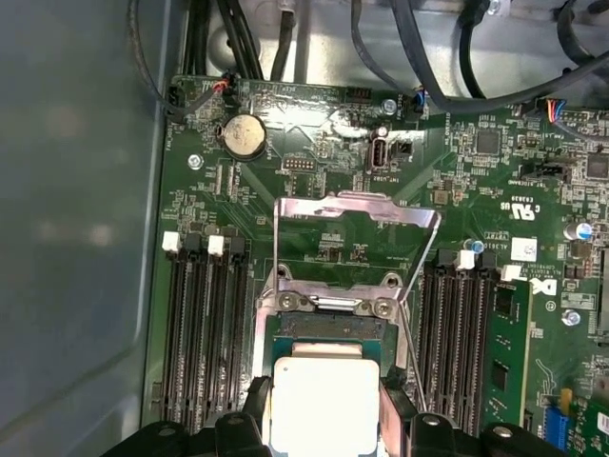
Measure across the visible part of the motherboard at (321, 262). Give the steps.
Physical size ≈ 22.7 cm
Edges: (155, 251), (602, 282)
Size in the image = √((602 − 155)² + (282 − 251)²) = 448 px
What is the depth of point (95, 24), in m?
0.126
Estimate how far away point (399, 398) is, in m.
0.131
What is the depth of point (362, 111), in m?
0.191
